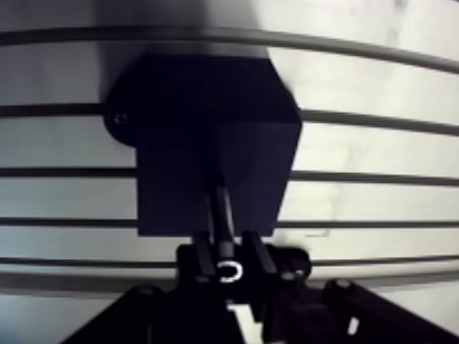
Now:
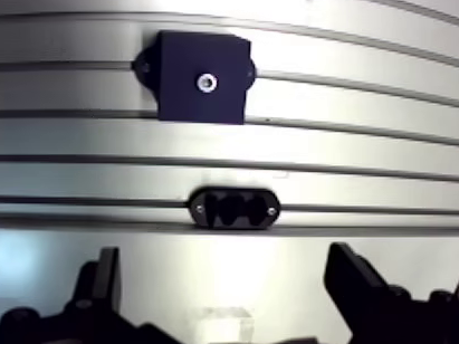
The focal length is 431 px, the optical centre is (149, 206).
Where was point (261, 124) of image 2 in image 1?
[303, 179]
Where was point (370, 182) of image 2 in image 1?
[426, 234]
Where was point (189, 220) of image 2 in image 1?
hidden
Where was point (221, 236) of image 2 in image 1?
hidden
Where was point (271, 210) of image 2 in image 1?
[298, 273]
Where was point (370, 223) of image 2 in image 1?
[415, 271]
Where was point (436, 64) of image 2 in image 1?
out of view
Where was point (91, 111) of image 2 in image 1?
[47, 167]
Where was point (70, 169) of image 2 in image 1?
[32, 231]
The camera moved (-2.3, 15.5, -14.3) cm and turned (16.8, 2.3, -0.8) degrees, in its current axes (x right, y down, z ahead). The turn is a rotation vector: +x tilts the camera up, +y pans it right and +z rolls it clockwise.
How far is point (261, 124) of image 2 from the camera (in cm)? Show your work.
In image 1: (303, 179)
Lens distortion: too large to triangulate
Depth ≈ 43.5 cm
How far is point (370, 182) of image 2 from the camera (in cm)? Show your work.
In image 1: (426, 234)
Lens distortion: too large to triangulate
Depth ≈ 46.4 cm
